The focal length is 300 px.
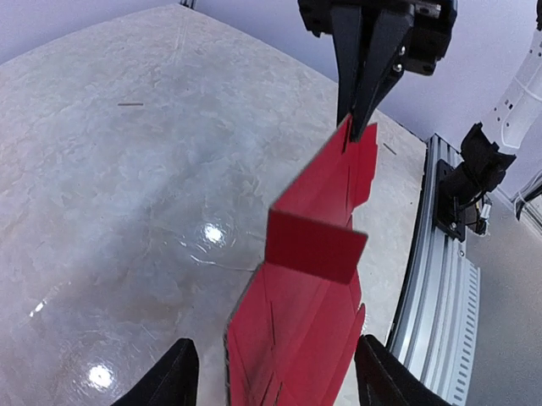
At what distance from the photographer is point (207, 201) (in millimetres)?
313

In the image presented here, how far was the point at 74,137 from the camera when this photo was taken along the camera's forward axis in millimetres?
300

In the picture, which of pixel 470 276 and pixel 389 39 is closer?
pixel 389 39

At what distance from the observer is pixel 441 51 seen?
158 mm

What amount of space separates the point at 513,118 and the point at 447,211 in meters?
0.19

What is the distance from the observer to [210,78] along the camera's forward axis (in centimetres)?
45.3

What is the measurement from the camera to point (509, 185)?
58.3 centimetres

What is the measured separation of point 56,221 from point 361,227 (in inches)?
13.68

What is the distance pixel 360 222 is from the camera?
372mm

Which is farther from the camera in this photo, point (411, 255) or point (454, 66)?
point (454, 66)

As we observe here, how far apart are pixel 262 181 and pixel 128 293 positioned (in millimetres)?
199

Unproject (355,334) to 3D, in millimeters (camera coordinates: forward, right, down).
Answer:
(273, 83, 131)

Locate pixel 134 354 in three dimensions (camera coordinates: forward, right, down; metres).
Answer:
(0.202, -0.111, 0.122)

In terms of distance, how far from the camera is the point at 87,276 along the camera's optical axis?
22.3 cm

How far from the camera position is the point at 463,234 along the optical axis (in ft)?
1.39

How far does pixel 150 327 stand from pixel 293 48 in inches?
25.80

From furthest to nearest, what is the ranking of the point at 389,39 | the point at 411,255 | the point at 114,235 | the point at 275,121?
the point at 275,121
the point at 411,255
the point at 114,235
the point at 389,39
